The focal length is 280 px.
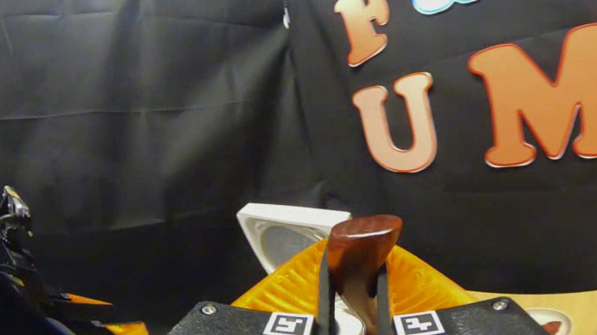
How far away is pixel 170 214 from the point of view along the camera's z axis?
2.467ft

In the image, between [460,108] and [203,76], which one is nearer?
[460,108]

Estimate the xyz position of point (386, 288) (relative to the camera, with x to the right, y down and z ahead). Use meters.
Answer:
(0.032, 0.057, 0.099)

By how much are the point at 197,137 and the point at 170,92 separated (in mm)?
182

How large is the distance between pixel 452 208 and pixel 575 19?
640mm

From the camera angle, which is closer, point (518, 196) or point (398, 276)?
point (398, 276)

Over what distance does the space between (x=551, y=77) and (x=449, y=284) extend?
0.582m

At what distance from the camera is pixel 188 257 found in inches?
29.58

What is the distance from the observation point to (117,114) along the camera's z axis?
2.229 feet

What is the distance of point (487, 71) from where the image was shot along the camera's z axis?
490 mm

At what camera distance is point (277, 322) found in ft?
0.252

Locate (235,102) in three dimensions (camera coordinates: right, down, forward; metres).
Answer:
(-0.223, -0.244, 0.932)

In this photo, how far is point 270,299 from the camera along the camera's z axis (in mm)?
98

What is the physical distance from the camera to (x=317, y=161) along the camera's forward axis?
1.108 meters

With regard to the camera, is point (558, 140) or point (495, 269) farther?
point (495, 269)

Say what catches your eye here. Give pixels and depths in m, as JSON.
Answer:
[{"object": "wooden spoon", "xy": [361, 253], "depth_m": 0.103}]

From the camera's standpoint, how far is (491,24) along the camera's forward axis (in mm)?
432

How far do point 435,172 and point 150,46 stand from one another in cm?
95.7
